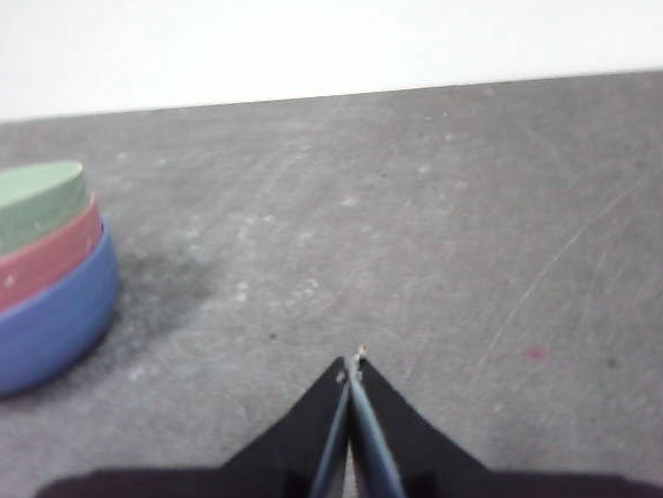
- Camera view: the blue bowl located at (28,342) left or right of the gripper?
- Left
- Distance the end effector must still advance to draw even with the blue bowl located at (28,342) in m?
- Approximately 0.128 m
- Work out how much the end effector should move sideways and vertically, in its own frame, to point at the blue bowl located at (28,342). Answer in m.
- 0.172 m left; 0.064 m down
